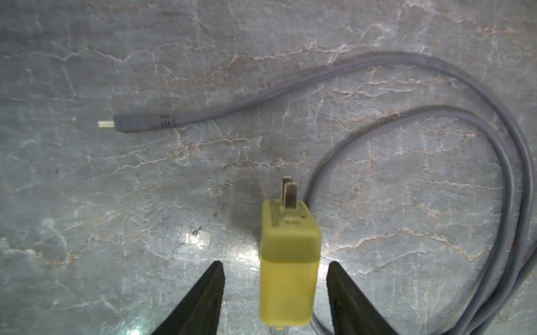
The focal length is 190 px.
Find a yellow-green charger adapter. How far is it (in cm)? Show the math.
Position in the image: (289, 251)
Endpoints: (260, 254), (320, 257)
Apparent size = √((320 - 260)² + (257 - 254)²) = 60 px
True size ≈ 2.7 cm
Depth = focal length · true size / apparent size = 190 · 2.7 / 60 = 8.6 cm
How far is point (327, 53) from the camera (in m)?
0.11
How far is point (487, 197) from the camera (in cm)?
14.0
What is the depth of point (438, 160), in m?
0.13
